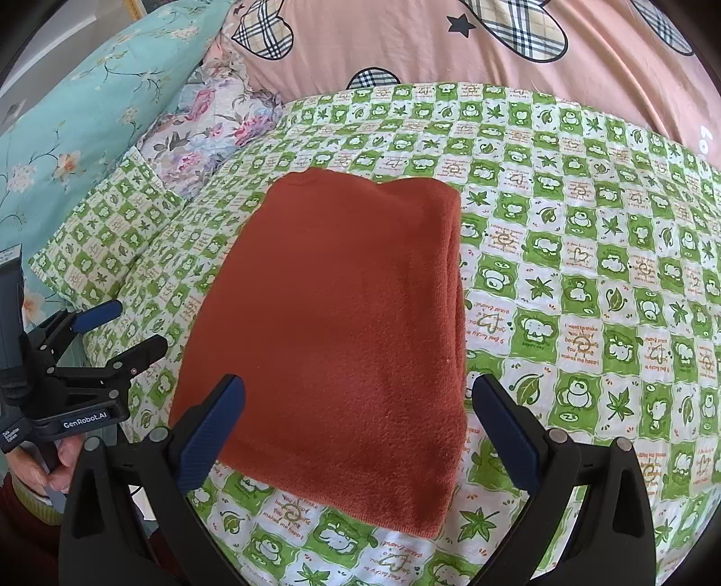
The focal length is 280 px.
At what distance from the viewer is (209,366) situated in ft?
0.667

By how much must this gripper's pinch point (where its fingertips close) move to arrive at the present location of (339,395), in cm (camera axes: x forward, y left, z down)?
(4.0, 1.2, 2.5)

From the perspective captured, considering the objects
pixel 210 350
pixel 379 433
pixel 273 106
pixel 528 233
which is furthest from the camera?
pixel 273 106

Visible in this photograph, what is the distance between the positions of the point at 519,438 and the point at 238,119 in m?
0.741

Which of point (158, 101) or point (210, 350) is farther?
point (158, 101)

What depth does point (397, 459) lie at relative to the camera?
0.143m

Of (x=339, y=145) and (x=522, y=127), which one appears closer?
(x=522, y=127)

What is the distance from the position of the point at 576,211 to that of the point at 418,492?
316 mm

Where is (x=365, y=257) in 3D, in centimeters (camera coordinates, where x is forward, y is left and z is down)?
(21.6, -0.6, -3.2)

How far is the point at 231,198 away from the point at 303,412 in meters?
0.419

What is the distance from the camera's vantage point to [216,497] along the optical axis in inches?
6.74

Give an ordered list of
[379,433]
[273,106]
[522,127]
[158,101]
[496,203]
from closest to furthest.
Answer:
[379,433]
[496,203]
[522,127]
[158,101]
[273,106]

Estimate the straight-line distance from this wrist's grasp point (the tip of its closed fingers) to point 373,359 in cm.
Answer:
4.7

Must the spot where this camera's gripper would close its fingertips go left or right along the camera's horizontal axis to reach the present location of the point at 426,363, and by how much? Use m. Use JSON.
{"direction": "right", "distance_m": 0.041}

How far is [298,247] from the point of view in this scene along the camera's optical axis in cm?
23.5

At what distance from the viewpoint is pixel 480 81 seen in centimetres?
32.7

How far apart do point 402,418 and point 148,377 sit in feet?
1.018

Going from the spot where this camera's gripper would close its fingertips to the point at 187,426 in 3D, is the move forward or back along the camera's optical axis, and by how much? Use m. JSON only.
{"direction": "back", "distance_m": 0.059}

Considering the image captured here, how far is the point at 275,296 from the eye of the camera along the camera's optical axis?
0.700 feet

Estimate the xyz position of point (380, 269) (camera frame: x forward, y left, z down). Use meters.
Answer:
(0.206, -0.017, -0.021)

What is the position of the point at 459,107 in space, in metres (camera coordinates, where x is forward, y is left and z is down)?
(0.353, -0.166, -0.309)

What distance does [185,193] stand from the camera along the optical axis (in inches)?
20.98

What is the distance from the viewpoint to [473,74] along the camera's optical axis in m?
0.326

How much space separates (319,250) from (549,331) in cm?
20.3

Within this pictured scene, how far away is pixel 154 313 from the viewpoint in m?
0.332

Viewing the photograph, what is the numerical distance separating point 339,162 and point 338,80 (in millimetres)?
271

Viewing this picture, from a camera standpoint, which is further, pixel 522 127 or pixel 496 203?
pixel 522 127
